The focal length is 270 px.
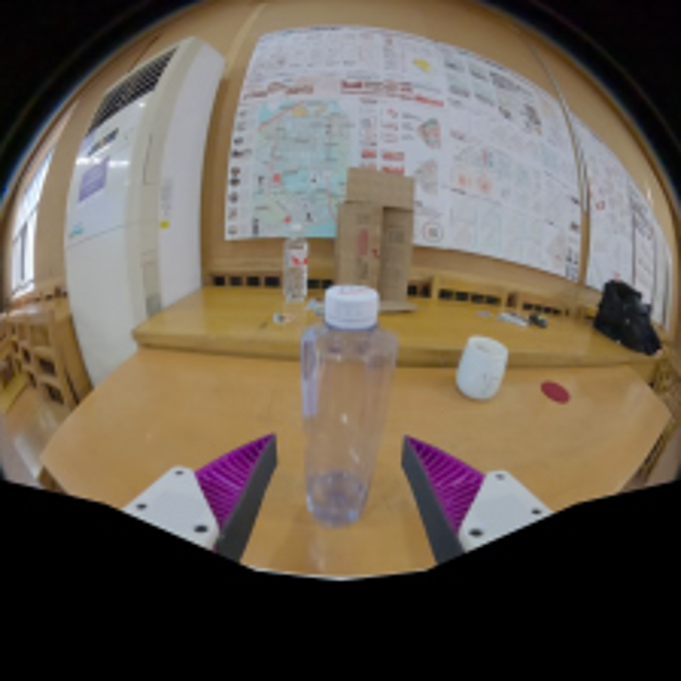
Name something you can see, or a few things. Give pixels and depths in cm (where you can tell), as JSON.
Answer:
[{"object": "black bag", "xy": [624, 314]}, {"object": "brown cardboard box", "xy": [375, 232], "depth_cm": 70.6}]

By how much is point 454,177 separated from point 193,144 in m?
0.971

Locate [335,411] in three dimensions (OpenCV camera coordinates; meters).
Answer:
(-0.003, 0.045, 0.162)

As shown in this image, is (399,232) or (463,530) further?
(399,232)

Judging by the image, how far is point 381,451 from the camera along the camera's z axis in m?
0.334

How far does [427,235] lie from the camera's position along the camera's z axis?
2.923 feet

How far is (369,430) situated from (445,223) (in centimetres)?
93.1

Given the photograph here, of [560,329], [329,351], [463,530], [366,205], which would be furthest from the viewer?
[560,329]

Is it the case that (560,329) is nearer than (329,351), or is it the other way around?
(329,351)

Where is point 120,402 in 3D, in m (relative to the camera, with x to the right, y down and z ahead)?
(-0.405, 0.116, 0.346)

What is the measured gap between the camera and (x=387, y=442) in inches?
13.81

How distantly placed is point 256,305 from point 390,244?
0.440 meters

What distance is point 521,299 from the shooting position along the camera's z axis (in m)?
0.961

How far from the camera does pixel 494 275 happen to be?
951 mm

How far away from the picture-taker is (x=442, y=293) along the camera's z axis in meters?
0.988

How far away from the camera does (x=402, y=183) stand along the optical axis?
67.2 centimetres

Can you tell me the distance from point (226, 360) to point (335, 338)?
44.8cm

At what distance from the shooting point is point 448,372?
53.6cm
